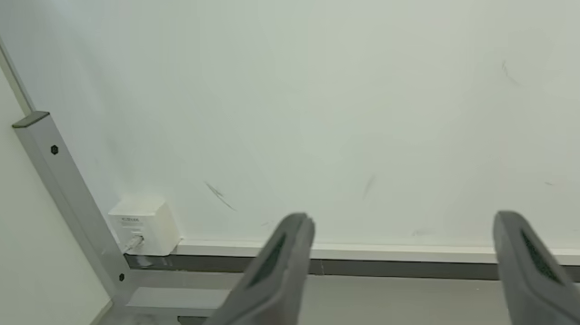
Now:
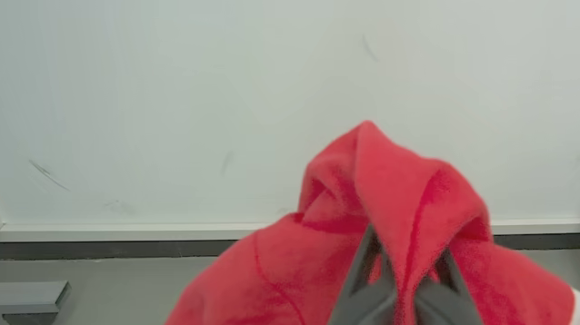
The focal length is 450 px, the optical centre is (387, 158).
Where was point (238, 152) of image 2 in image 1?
[378, 175]
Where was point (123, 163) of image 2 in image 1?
[279, 186]
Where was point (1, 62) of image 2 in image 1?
[189, 99]
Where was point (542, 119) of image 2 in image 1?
out of view
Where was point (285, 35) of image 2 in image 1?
[425, 65]
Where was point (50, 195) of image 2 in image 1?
[218, 214]
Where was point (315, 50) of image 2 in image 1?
[452, 77]
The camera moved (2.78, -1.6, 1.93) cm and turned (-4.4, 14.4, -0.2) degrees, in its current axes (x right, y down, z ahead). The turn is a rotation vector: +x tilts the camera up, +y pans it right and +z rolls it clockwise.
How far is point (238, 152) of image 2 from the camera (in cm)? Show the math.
Same point in image 1: (378, 175)
Lens distortion: small
Without the rotation = (378, 175) rotated by (4.4, -14.4, 0.2) degrees = (262, 140)
Parallax in x = 262 − 238 = 24 px
Pixels from centre = 262 − 387 = -125 px
Depth = (focal length × move right − pixels from centre × move ahead) / parallax = (450 × 2.78 − (-125) × 1.93) / 24 = (1251 − (-241.25)) / 24 = 1492.25 / 24 = 62.2 cm
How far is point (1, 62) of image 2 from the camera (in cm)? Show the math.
Same point in image 1: (189, 99)
Lens distortion: too large to triangulate
Depth by eye ≈ 51.9 cm
